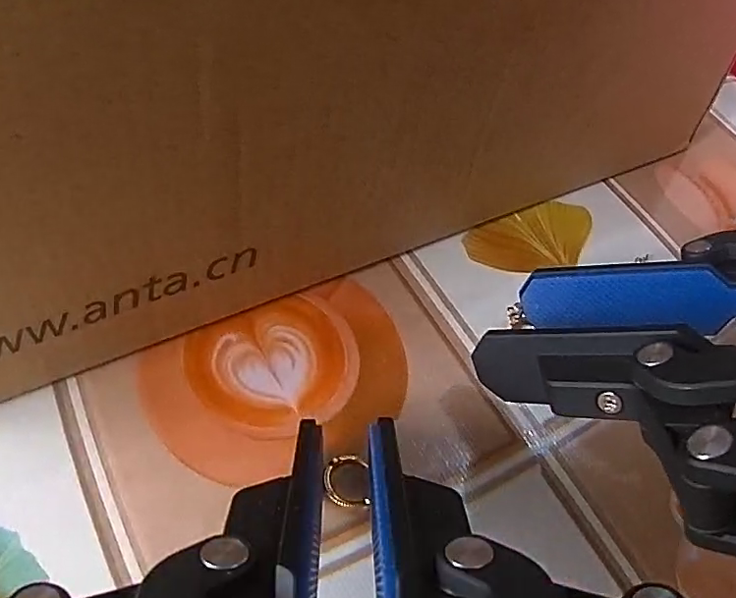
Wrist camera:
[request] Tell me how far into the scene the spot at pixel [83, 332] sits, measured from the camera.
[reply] 121mm.
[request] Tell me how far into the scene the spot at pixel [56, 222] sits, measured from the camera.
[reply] 96mm.
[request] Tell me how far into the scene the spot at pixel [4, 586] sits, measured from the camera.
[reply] 98mm.
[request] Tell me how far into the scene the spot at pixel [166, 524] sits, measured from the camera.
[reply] 114mm.
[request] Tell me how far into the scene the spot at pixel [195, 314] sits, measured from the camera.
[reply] 139mm.
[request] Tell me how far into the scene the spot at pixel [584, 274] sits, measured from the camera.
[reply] 142mm.
